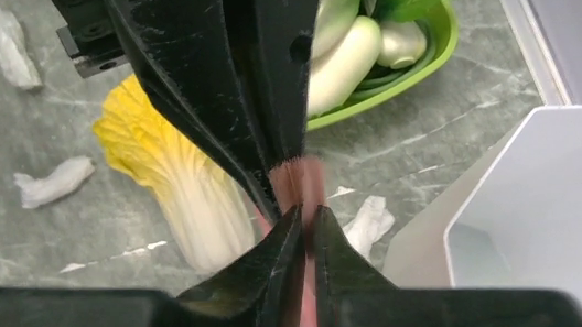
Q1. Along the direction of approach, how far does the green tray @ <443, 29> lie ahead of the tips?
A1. 0.35 m more.

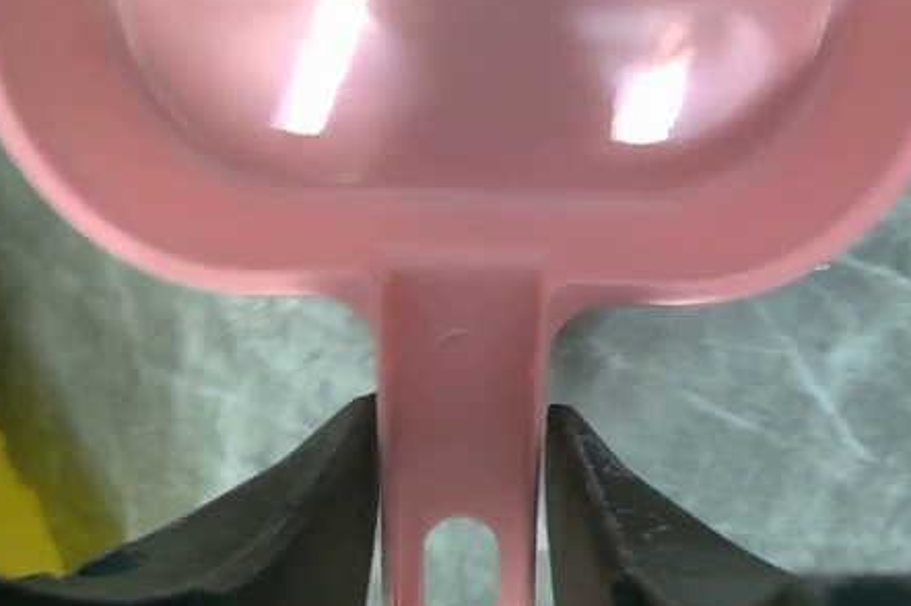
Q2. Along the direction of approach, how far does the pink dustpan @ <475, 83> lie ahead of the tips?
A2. 0.04 m more.

